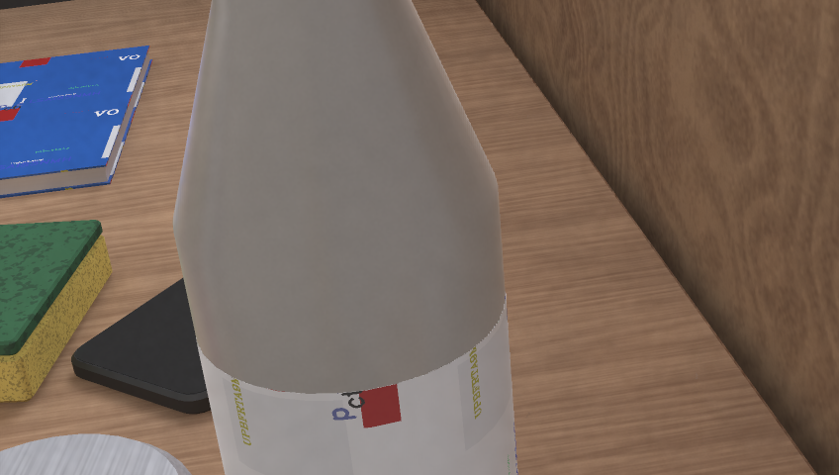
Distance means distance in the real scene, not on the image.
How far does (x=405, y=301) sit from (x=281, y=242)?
0.023m

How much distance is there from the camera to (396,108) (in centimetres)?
18.4

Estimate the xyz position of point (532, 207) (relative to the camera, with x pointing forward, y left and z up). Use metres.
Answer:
(0.514, -0.051, 0.014)

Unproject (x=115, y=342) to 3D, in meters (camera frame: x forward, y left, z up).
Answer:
(0.426, 0.114, -0.039)

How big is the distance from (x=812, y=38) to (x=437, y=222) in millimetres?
177

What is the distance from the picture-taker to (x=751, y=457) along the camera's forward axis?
13.62 inches

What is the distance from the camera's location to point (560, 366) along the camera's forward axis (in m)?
0.399

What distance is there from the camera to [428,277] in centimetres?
19.0

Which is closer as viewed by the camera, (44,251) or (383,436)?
(383,436)

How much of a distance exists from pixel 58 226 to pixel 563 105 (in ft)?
0.952

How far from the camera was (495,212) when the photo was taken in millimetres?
203

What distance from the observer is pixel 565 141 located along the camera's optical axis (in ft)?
1.899

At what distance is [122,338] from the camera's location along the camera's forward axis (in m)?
0.428

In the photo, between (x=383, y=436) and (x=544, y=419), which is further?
(x=544, y=419)

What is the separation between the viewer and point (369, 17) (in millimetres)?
182

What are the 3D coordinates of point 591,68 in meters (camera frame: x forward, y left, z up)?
(0.566, -0.085, 0.084)

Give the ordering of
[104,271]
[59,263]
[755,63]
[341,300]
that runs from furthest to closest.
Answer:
[104,271]
[59,263]
[755,63]
[341,300]

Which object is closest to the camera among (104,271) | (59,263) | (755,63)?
(755,63)

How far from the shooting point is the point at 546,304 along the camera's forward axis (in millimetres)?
437

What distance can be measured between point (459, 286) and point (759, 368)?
0.234 meters

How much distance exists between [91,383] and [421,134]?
10.59 inches
